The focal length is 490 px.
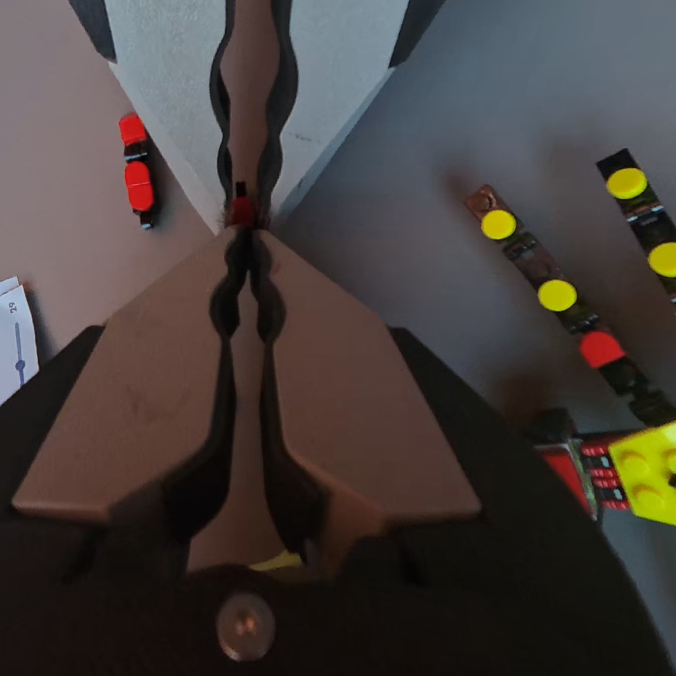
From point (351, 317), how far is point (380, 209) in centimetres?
7.6

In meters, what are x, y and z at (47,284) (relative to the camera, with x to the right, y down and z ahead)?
(-0.099, -0.018, 0.150)

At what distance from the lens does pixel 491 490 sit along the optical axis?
7.4 centimetres

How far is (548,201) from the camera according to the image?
0.17m

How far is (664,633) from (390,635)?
0.454 ft

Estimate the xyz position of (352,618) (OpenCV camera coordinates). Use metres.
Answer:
(0.000, 0.028, 0.055)

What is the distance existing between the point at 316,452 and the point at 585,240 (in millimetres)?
133

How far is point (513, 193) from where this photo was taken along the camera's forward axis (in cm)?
16.9

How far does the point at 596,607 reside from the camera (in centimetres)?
6.5

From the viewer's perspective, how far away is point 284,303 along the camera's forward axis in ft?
0.33

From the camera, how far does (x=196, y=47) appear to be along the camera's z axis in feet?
0.30

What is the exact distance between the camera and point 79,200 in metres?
0.15

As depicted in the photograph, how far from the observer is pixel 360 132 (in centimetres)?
16.6

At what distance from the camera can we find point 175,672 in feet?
0.16

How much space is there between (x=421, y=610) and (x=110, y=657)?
0.03 metres

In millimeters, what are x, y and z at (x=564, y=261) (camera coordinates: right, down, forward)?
(68, -26, 168)
